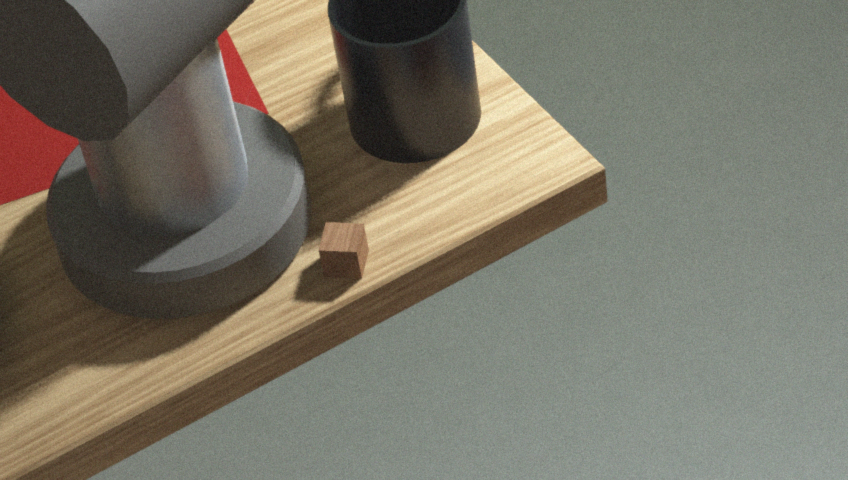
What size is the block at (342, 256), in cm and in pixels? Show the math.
True size: about 2.8 cm
Edge pixels: (342, 277), (344, 223)
Size in the image = sqrt((344 - 342)^2 + (277 - 223)^2) = 54 px
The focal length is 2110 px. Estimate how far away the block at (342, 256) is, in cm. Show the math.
Depth = focal length * true size / size in the image = 2110 * 2.8 / 54 = 109.4 cm
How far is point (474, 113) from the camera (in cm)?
115.7
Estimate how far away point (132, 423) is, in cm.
105.5
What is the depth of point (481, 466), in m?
2.161
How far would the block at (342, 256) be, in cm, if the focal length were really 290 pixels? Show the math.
Depth = focal length * true size / size in the image = 290 * 2.8 / 54 = 15.0 cm
